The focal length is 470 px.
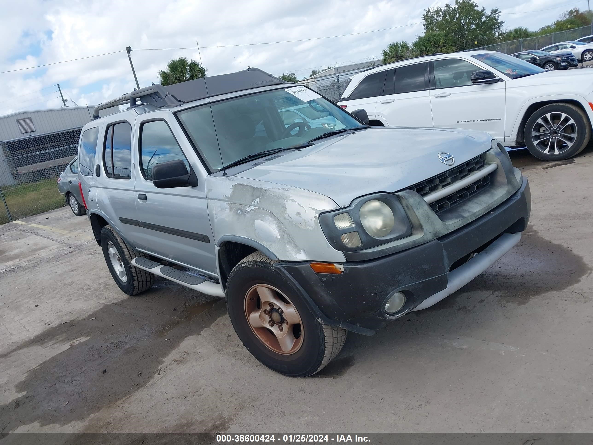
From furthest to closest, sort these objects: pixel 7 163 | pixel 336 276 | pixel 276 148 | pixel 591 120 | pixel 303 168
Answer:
pixel 7 163 → pixel 591 120 → pixel 276 148 → pixel 303 168 → pixel 336 276

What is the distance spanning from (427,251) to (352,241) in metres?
0.42

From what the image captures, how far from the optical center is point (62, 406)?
343cm

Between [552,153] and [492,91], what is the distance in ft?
4.25

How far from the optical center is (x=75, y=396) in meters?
3.52

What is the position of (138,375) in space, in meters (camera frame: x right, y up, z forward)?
(-1.22, -1.17, 3.64)

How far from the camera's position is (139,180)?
13.8 feet

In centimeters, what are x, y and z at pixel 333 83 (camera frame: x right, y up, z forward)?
(166, 628, 2147)

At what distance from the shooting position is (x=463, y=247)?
2740 mm

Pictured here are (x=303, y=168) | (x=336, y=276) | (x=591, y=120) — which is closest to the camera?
(x=336, y=276)

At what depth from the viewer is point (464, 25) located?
2461 inches

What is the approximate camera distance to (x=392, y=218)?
103 inches

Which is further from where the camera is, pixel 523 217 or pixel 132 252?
pixel 132 252

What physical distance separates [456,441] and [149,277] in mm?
3820

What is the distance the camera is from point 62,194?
13766mm

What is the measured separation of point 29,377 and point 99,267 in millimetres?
2959

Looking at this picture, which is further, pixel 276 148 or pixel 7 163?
pixel 7 163

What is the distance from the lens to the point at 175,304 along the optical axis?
16.2 feet

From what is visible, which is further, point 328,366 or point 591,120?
point 591,120

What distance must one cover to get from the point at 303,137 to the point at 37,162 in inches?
1194

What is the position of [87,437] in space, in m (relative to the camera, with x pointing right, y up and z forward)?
(-1.31, -1.35, 2.98)

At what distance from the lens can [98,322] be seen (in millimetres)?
4848

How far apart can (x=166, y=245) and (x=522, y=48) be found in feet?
133
